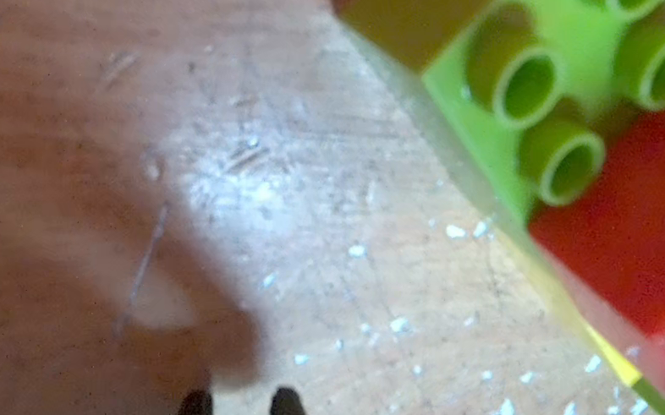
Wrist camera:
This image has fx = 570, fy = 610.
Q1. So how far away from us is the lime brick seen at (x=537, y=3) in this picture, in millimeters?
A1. 64

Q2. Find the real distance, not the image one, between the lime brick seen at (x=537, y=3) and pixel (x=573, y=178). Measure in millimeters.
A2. 24

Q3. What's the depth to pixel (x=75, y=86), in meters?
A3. 0.062

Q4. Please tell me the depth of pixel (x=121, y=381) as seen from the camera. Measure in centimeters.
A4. 9.1

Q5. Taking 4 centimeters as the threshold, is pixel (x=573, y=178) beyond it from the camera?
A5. yep

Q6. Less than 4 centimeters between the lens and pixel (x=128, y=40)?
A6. nope

